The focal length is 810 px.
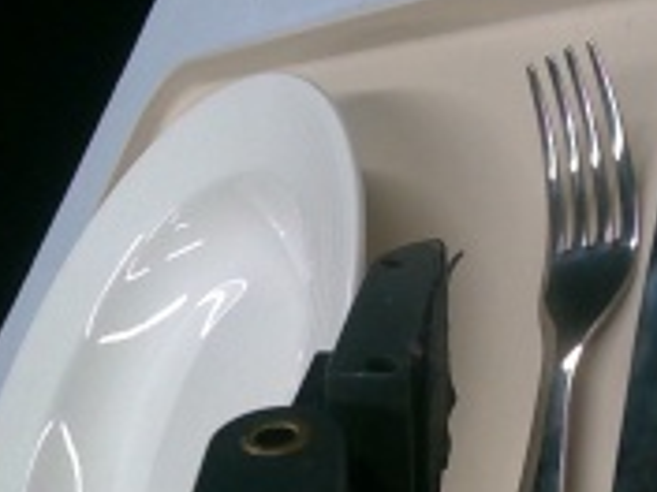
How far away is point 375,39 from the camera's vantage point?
280 millimetres

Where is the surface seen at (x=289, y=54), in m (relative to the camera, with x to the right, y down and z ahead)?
(-0.014, -0.075, 0.331)

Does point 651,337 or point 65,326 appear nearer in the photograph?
point 651,337

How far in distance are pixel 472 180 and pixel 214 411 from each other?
118mm

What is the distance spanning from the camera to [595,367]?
0.154 metres

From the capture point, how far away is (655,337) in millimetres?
140

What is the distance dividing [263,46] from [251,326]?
126 millimetres

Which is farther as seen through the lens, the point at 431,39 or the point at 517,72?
the point at 431,39

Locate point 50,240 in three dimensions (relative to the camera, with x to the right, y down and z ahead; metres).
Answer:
(-0.164, -0.002, 0.535)

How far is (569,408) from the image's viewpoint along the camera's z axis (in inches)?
6.05

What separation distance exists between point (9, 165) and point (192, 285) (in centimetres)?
50.9

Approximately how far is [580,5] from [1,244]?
635mm

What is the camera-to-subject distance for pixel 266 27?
15.23 inches

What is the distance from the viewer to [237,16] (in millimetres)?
428

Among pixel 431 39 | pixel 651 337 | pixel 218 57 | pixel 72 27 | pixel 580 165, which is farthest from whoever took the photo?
pixel 72 27

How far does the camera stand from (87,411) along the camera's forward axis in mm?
311

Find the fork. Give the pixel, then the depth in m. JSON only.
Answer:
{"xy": [565, 307], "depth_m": 0.164}

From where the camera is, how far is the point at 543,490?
5.76 inches
